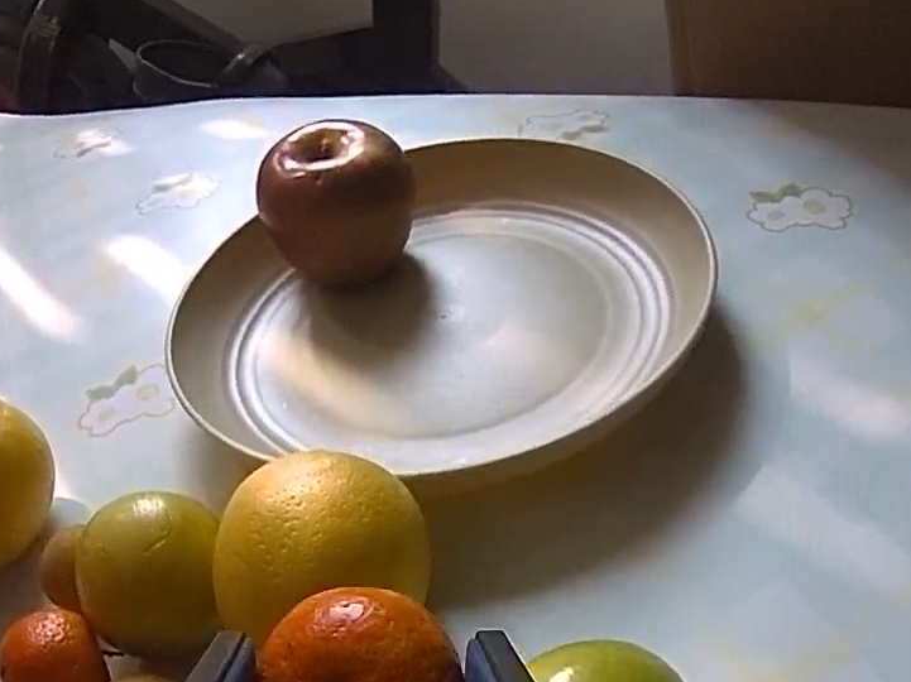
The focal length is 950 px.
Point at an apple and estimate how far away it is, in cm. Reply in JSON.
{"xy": [337, 187], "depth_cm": 33.9}
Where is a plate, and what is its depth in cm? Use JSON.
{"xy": [547, 296], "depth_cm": 34.1}
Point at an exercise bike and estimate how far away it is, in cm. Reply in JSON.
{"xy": [14, 15], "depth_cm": 96.6}
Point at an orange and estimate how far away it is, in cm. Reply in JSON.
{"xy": [358, 671], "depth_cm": 13.1}
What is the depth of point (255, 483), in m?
0.241
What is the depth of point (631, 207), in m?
0.350
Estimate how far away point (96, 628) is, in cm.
25.8
